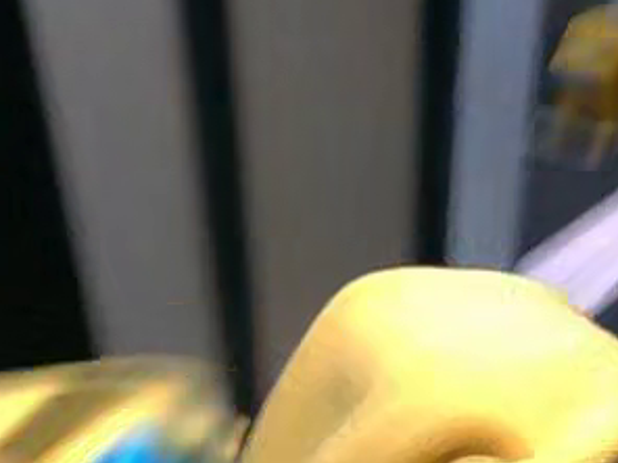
Operator: Pixel (381, 88) is how far from the camera?
A: 1504 mm
B: 990 mm
Robot: B: 990 mm
Operator: Depth-wise, pixel (485, 44) or pixel (295, 44): which comes first?
A: pixel (485, 44)
B: pixel (295, 44)
Robot: B: pixel (295, 44)
Operator: What is the distance between the camera and pixel (464, 126)?
A: 621 mm
B: 3208 mm
C: 1073 mm
D: 1856 mm
Robot: C: 1073 mm
Operator: What's the depth to pixel (312, 96)?
A: 1932 mm
B: 937 mm
Robot: B: 937 mm
Operator: How far do you reckon pixel (312, 96) is from pixel (307, 126)?
A: 11 mm
B: 19 mm
C: 31 mm
Robot: C: 31 mm
Operator: Give me the direct distance from pixel (464, 126) to pixel (381, 88).
A: 144 mm
B: 71 mm
Robot: A: 144 mm
